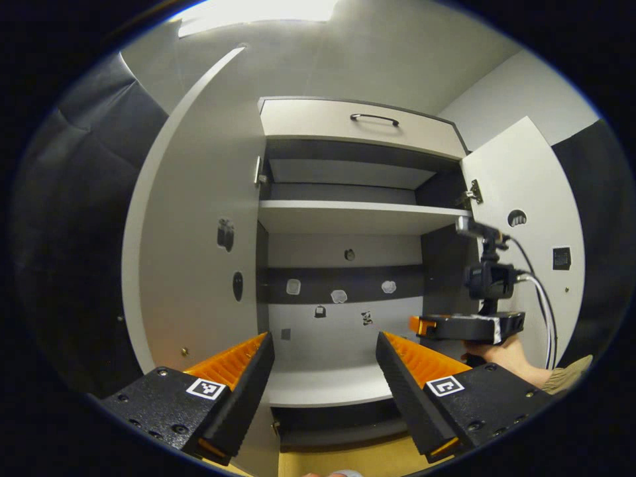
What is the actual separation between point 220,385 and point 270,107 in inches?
21.50

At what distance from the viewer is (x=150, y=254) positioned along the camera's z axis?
8.3cm

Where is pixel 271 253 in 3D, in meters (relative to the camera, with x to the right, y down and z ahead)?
(-0.135, 0.049, 0.609)

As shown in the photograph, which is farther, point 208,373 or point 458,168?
point 458,168

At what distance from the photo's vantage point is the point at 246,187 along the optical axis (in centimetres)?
27.1

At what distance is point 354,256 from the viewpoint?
2.053 ft

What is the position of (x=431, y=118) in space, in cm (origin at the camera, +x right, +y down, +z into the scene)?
(31.7, -38.7, 44.2)

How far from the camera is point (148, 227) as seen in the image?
0.271 feet

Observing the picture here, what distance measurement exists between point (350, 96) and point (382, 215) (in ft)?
6.43

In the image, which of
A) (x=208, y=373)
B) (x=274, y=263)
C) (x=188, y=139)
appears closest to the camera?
(x=208, y=373)

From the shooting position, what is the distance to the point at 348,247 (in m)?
0.63

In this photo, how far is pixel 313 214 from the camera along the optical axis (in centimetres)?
42.4

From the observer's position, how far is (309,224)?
510 millimetres

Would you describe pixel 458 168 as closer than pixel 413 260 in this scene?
Yes

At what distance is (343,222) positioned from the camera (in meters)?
0.49

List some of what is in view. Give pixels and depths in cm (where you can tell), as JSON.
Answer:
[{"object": "cable", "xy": [546, 296]}, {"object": "dark handle", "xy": [375, 116], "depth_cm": 39.7}]

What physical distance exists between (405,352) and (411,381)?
33 mm

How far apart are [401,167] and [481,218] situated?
26.1 centimetres
